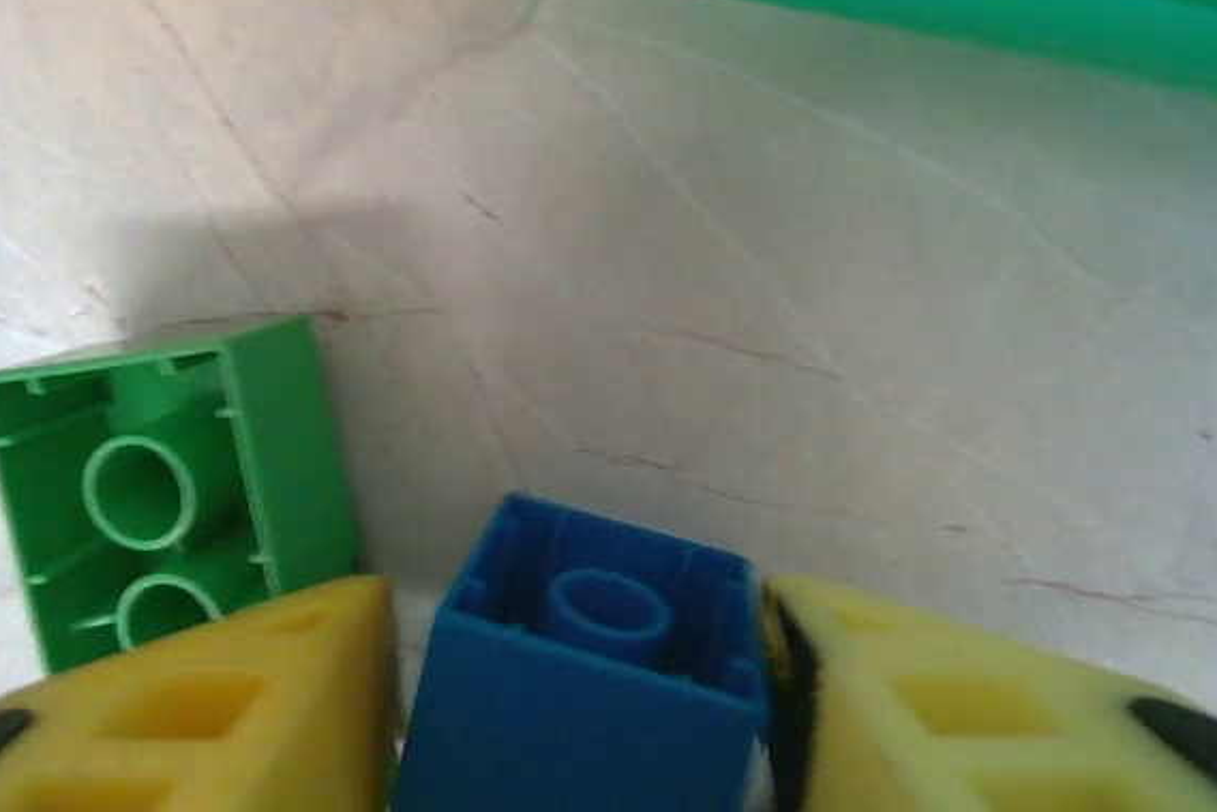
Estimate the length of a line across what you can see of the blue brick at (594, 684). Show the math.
True span ≈ 3.1 cm
Edge pixels: (428, 646), (762, 723)
Apparent span = √((762 - 428)² + (723 - 646)²) = 343 px
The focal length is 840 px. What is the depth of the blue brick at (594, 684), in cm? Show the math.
Depth = focal length × true span / apparent span = 840 × 3.1 / 343 = 7.6 cm
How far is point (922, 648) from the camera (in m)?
0.072
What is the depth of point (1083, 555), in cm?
9.8
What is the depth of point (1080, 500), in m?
0.097
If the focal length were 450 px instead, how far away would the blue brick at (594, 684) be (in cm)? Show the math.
Depth = focal length × true span / apparent span = 450 × 3.1 / 343 = 4.1 cm
